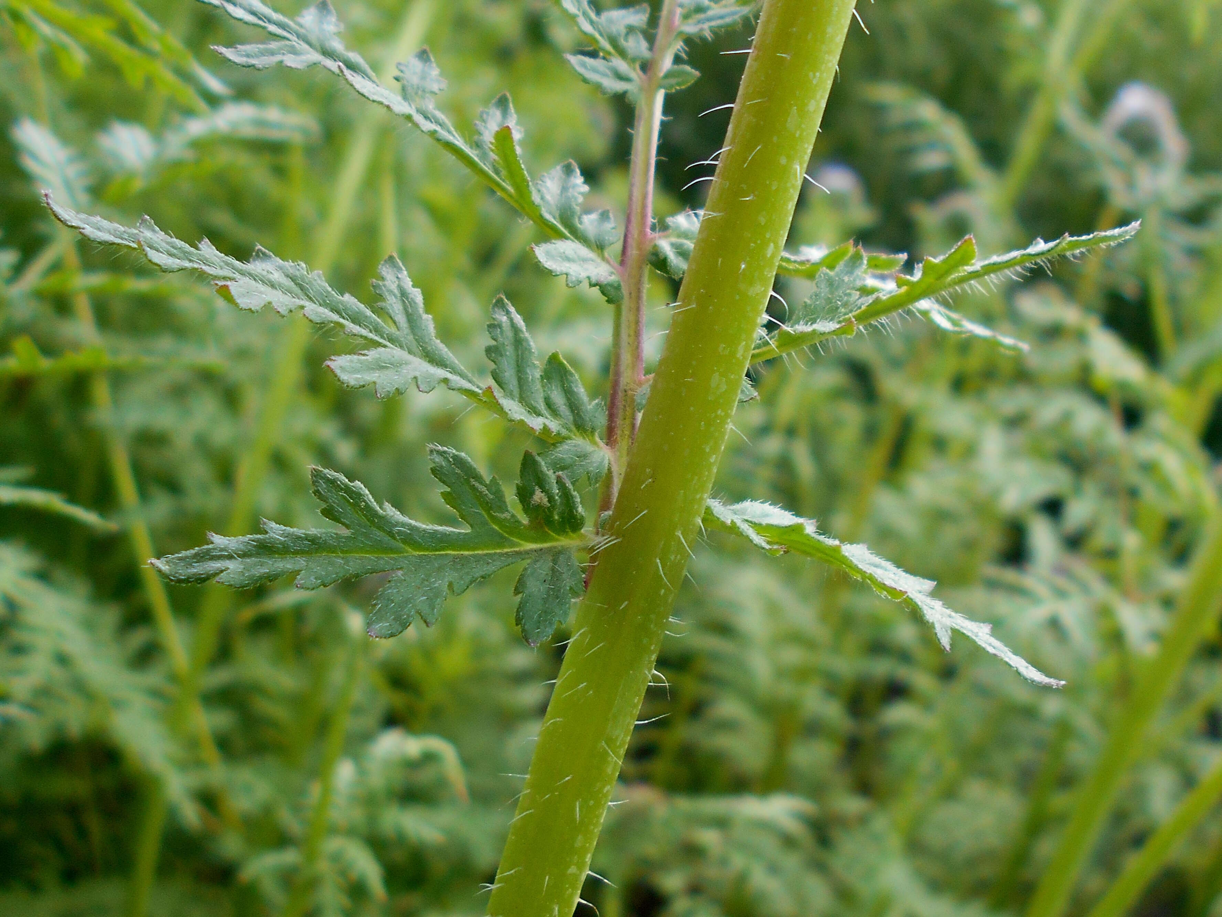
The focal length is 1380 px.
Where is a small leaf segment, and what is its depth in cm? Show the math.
Position in the image: (389, 336)
Edges: (46, 199), (599, 424)
Size in pixels = √((599 - 46)² + (424 - 199)²) = 597 px
Actual size ≈ 4.0 cm
Depth = focal length · actual size / size in pixels = 1380 · 4.0 / 597 = 9.2 cm
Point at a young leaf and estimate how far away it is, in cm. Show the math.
Position in the image: (412, 549)
Edges: (155, 560), (584, 545)
Size in pixels = √((584 - 155)² + (560 - 545)²) = 429 px
Actual size ≈ 2.8 cm
Depth = focal length · actual size / size in pixels = 1380 · 2.8 / 429 = 9.0 cm
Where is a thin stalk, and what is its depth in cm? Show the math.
Position in the image: (130, 494)
Edges: (64, 252), (207, 755)
Size in pixels = √((207 - 64)² + (755 - 252)²) = 523 px
Actual size ≈ 7.4 cm
Depth = focal length · actual size / size in pixels = 1380 · 7.4 / 523 = 19.5 cm
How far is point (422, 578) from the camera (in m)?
0.090
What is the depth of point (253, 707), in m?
0.235
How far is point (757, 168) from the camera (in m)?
0.089
